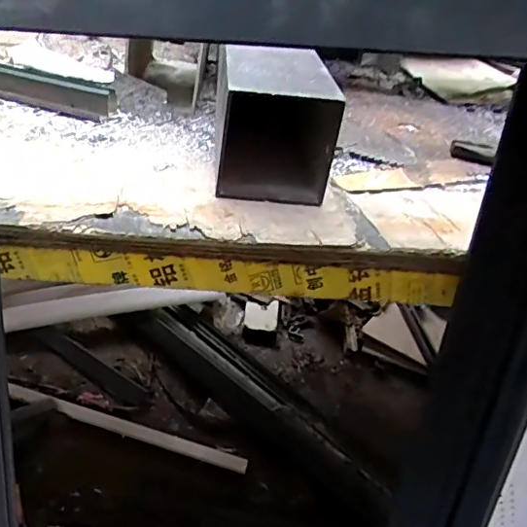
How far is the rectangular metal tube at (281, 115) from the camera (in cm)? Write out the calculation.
Edge pixels: (280, 48), (281, 203)
Actual size ≈ 12.5 cm
Size in the image = √((281 - 280)² + (203 - 48)²) = 155 px
Focal length ≈ 550 px
Distance from the camera = focal length · actual size / size in the image = 550 · 12.5 / 155 = 44.4 cm
